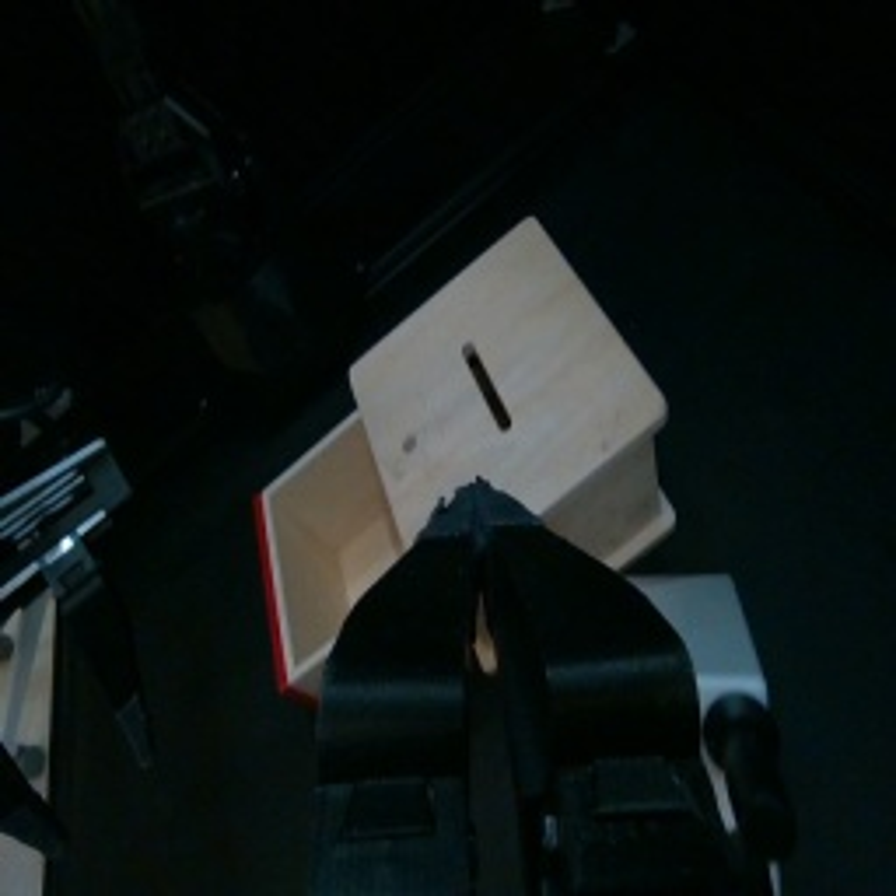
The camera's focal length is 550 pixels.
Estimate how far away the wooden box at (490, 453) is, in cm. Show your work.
Real span ≈ 24.4 cm
Edges: (271, 613), (627, 354)
Apparent span = sqrt((627 - 271)^2 + (613 - 354)^2) = 440 px
Depth = focal length * real span / apparent span = 550 * 24.4 / 440 = 30.5 cm
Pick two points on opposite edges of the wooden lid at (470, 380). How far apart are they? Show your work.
Real span ≈ 14.1 cm
Edges: (419, 312), (557, 497)
Apparent span = sqrt((557 - 419)^2 + (497 - 312)^2) = 231 px
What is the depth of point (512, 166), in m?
0.532
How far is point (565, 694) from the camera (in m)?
0.077
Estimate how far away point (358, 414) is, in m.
0.372
